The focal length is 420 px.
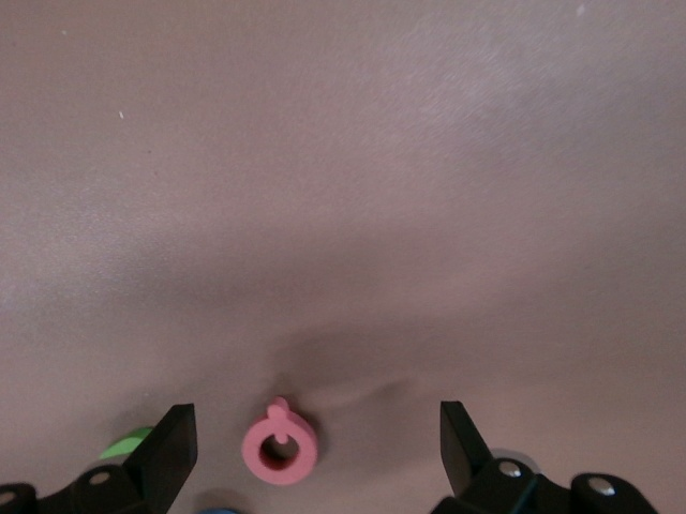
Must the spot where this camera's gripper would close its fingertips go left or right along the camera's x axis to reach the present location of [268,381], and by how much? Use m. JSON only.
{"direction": "left", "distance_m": 0.023}

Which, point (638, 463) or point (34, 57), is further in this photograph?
point (638, 463)

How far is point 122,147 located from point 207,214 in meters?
0.044

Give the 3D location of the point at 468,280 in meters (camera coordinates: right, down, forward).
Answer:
(0.052, 0.009, 0.175)

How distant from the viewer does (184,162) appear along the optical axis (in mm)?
169

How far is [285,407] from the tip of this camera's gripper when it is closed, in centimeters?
2.4

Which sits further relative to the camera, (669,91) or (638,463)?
(638,463)

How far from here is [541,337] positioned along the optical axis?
178mm

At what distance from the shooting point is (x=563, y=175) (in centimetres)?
16.7

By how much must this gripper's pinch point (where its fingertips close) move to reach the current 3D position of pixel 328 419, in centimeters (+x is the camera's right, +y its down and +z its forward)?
(0.3, 1.3, 2.3)

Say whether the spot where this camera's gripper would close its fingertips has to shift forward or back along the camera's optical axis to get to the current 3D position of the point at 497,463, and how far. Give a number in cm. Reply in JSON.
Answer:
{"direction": "back", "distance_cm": 5.8}

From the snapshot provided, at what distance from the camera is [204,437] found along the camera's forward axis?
7.48 inches

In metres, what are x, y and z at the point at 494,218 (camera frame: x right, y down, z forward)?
(0.061, -0.016, 0.170)

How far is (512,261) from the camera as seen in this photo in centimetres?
17.3

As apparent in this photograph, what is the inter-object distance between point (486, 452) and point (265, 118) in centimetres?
14.1

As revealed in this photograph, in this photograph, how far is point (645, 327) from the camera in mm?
177

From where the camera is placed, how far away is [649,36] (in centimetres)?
15.8

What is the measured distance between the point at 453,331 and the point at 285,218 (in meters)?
0.086

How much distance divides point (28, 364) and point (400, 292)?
0.559ft

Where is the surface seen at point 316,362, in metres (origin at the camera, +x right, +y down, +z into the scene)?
(-0.013, 0.046, 0.182)

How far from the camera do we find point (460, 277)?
17.5 cm

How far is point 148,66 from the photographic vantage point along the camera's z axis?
163 millimetres

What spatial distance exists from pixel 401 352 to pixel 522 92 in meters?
0.117
